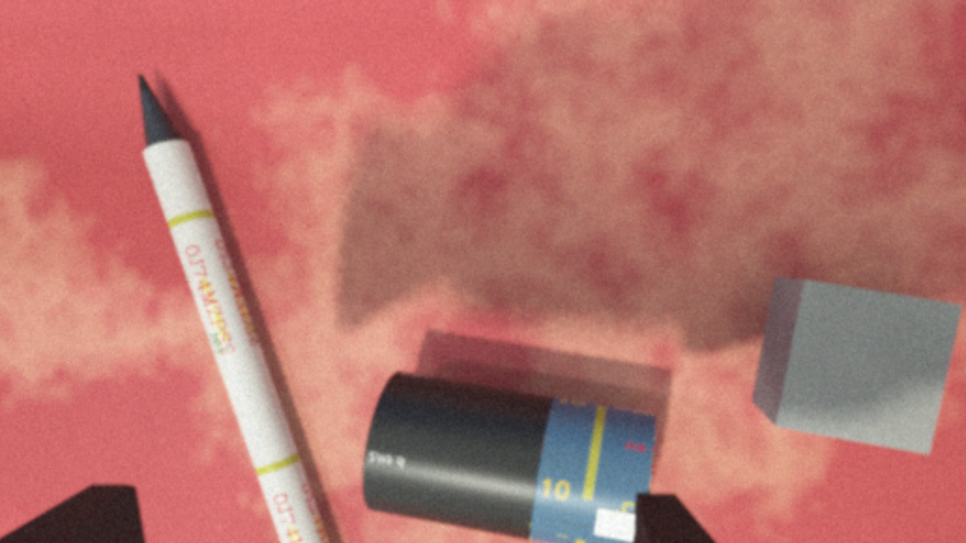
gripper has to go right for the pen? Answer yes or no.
no
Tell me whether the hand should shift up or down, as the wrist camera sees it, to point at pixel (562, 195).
I'd say up.
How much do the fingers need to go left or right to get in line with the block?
Something like 88 mm to the right.
